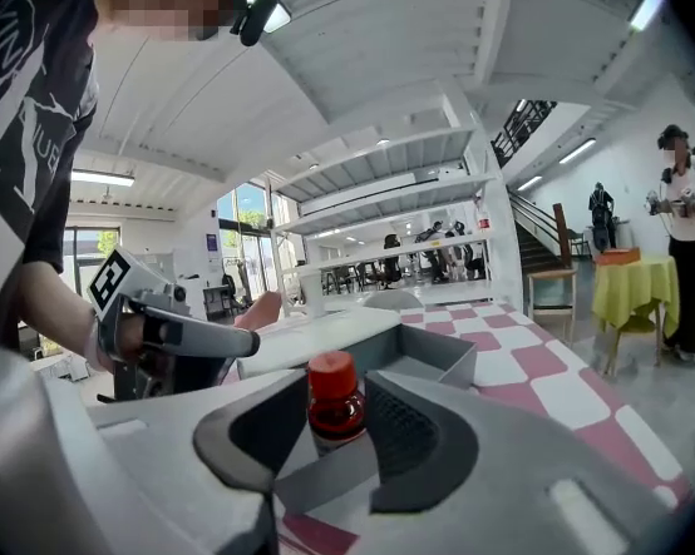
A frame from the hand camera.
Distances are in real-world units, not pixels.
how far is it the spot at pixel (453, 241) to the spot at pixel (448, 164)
~1.11 meters
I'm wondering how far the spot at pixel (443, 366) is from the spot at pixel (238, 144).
Somewhere around 3.14 meters.
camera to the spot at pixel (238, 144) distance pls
Close to 2.07 meters.
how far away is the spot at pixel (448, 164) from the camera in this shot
The spot at pixel (448, 164) sits about 1.74 meters away.
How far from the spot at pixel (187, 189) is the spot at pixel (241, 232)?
roughly 2.80 meters
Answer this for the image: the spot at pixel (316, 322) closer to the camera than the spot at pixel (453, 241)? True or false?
true
